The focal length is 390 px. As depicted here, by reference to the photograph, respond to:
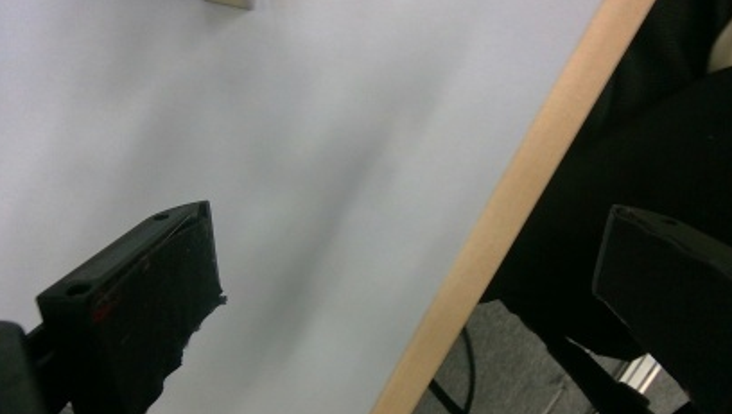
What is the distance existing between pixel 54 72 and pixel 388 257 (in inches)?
7.16

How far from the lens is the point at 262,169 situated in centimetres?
19.6

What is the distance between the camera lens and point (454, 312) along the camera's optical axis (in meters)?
0.23

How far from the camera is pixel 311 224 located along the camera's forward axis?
0.668 feet

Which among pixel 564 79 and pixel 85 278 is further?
pixel 564 79

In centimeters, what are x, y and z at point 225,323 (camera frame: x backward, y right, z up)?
(-20.8, -7.5, -6.2)

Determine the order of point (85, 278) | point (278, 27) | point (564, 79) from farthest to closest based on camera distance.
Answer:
point (564, 79) → point (278, 27) → point (85, 278)

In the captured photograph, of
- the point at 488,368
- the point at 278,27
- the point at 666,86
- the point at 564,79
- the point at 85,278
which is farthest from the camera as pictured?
the point at 488,368

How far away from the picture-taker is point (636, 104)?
23.5 cm

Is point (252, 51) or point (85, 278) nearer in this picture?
point (85, 278)

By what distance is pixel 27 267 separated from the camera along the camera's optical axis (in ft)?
0.63

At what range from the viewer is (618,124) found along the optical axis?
0.773 ft

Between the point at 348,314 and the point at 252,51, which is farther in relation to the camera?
the point at 348,314

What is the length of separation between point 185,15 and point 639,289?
0.20 metres

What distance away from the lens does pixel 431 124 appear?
0.659 feet

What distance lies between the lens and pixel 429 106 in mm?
199

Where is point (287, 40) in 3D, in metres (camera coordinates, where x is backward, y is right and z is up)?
(-0.186, -0.037, 0.080)

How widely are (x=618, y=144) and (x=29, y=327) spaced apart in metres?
0.34

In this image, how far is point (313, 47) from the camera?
0.617ft

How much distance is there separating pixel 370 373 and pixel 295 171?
123 millimetres

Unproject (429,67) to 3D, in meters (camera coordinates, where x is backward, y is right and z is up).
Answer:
(-0.195, 0.032, 0.071)

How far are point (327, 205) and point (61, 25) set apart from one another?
14.5cm

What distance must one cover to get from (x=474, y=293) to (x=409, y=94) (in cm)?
11.8
